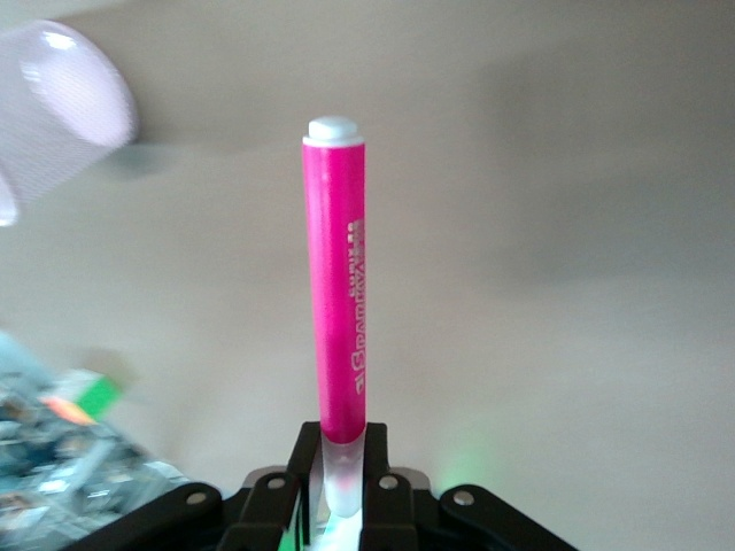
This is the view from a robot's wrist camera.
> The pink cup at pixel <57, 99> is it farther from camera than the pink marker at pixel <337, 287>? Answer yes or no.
yes
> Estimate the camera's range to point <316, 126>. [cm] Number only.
10.0
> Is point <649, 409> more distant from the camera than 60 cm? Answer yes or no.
no
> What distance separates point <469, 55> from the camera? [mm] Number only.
191
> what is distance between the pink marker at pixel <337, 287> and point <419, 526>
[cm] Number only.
6.2
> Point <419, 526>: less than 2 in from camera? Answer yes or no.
no
